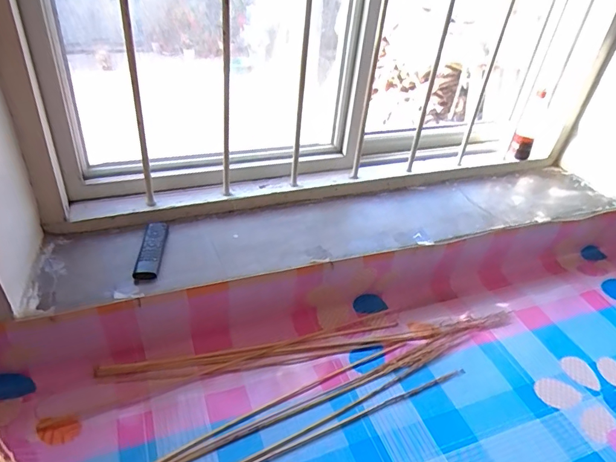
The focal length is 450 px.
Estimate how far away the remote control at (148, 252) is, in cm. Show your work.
Edges: (160, 222), (143, 281)
True size parallel to the image plane ≈ 12.7 cm
Size in the image = sqrt((160 - 143)^2 + (281 - 222)^2) = 61 px
Distance from the camera = focal length * true size / size in the image = 450 * 12.7 / 61 = 93.7 cm
